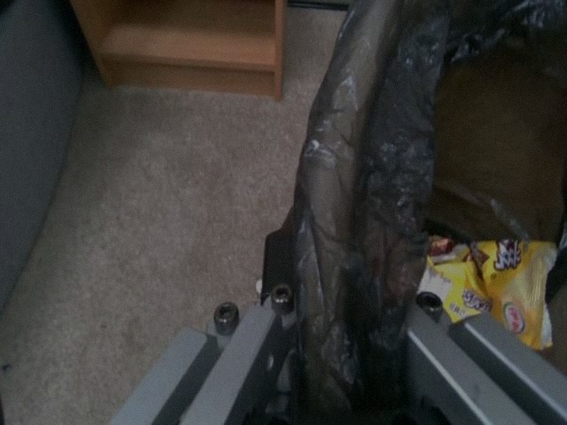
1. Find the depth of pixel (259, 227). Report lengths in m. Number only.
0.545
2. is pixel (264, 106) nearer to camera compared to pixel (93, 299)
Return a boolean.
False
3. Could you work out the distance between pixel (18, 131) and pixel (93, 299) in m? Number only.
0.245
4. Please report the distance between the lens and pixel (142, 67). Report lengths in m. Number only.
0.674
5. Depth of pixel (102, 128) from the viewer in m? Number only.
0.638
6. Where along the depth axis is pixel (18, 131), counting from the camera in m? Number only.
0.479
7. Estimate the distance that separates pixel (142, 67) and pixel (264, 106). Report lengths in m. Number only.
0.297
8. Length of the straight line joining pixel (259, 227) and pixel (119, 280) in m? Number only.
0.251
